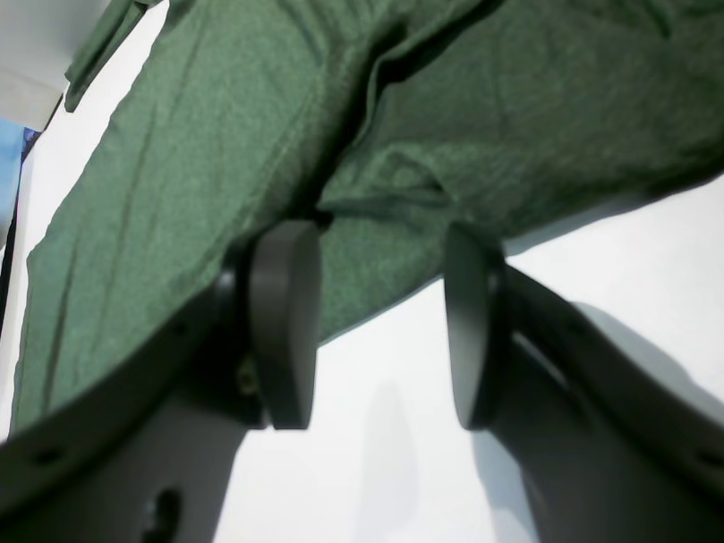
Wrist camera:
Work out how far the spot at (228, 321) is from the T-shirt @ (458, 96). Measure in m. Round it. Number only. 0.16
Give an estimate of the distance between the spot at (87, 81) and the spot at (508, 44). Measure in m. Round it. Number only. 0.71
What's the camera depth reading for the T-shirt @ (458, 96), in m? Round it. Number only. 0.21
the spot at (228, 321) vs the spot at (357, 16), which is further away spot at (357, 16)
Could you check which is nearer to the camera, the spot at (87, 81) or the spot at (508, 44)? spot at (508, 44)
